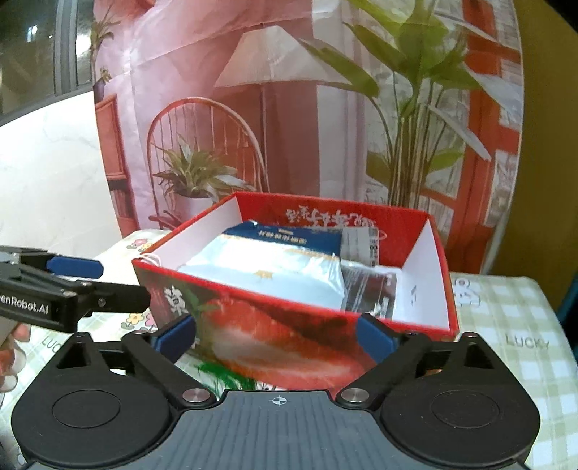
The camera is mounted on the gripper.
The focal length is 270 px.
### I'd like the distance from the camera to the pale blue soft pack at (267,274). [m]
0.276

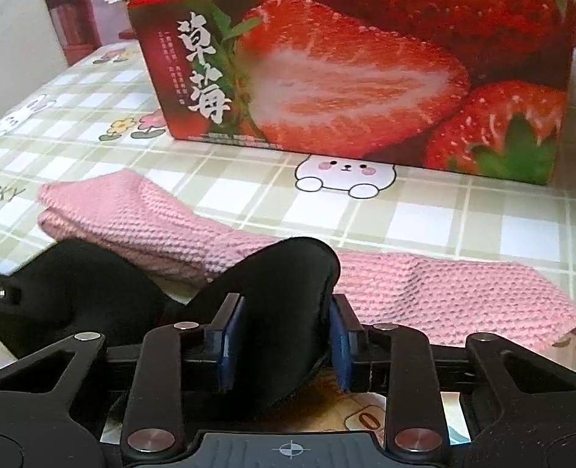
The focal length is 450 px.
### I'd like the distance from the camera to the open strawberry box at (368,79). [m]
0.266

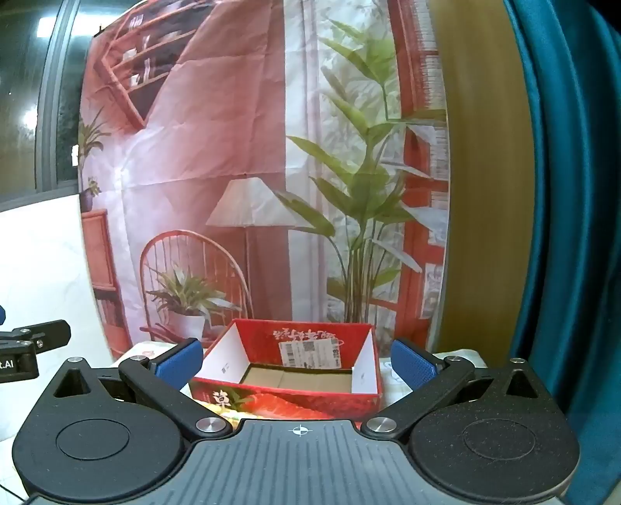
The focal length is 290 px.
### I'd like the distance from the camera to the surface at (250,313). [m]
0.796

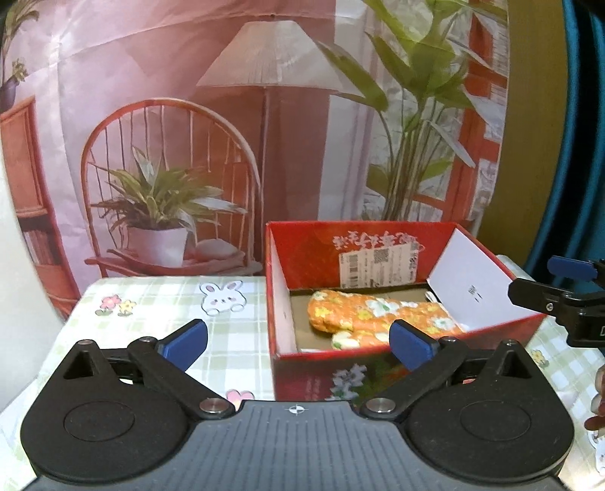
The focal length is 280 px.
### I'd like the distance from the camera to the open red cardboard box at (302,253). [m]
0.402

